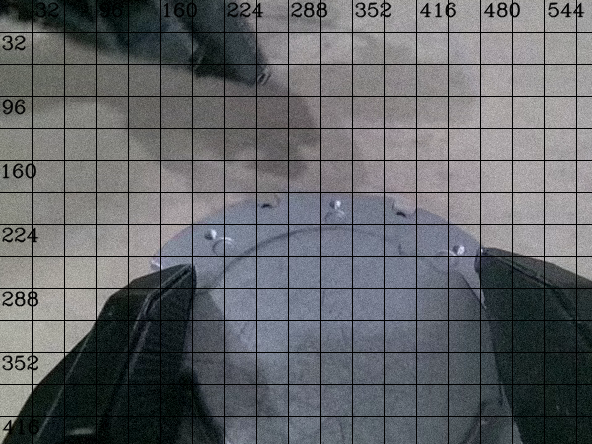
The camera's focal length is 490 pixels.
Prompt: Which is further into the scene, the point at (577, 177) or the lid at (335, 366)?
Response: point at (577, 177)

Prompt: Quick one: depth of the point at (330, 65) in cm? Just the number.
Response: 23.4

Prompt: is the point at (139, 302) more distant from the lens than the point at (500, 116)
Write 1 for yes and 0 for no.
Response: 0

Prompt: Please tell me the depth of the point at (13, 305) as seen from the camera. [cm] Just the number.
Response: 14.7

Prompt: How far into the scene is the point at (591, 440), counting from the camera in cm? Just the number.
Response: 6.2

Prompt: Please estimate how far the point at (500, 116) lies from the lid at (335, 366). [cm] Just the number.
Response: 16.0

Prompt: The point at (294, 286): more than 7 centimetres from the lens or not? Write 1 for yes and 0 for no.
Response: 1

